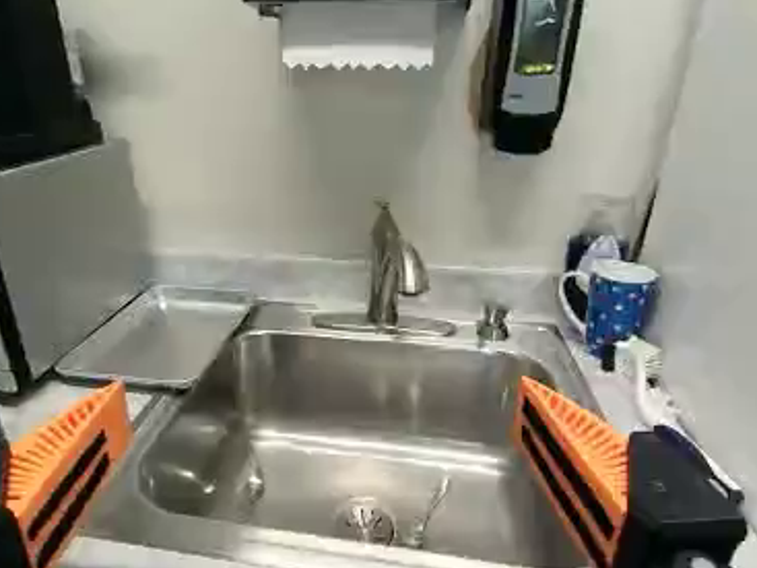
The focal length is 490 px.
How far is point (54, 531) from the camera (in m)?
0.133
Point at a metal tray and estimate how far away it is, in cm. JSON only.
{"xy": [159, 343], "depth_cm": 85.9}
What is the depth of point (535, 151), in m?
0.759
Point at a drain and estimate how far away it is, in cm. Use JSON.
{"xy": [361, 519], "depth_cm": 77.9}
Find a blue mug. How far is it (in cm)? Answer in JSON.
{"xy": [621, 290], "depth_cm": 73.4}
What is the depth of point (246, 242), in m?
1.013
